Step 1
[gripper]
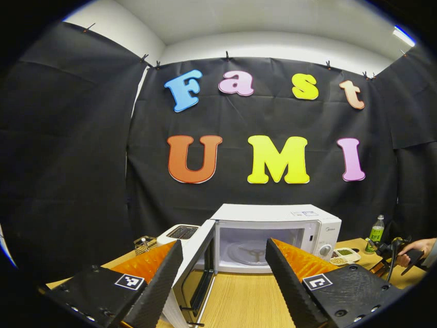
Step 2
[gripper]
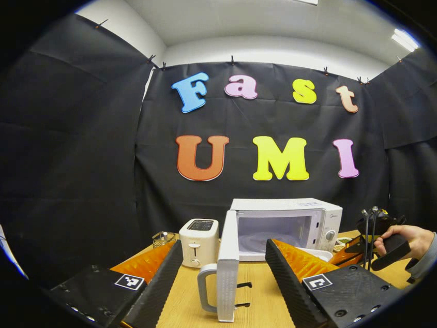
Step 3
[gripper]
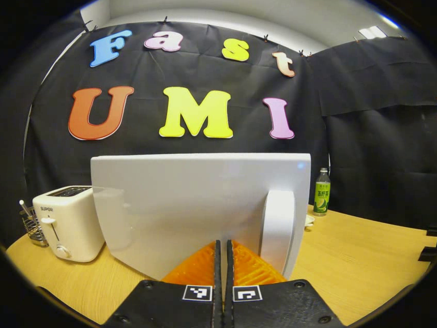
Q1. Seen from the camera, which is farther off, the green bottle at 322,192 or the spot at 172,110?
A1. Farther: the spot at 172,110

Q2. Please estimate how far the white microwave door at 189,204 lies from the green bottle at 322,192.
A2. Around 54.4 centimetres, point to point.

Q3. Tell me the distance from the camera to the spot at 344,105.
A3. Close to 82.3 centimetres.

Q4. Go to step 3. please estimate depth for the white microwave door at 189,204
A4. About 15.3 centimetres.

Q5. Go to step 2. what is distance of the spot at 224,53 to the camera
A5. The spot at 224,53 sits about 105.4 centimetres away.

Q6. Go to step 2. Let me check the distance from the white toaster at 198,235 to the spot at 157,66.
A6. Best guess: 132.2 centimetres.

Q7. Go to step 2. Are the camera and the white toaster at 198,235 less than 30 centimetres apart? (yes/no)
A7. no

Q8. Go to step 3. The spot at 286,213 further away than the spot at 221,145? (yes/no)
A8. no

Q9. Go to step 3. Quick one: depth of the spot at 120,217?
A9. 18.9 centimetres, roughly.

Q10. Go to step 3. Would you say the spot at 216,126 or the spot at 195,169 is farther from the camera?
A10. It's the spot at 216,126.

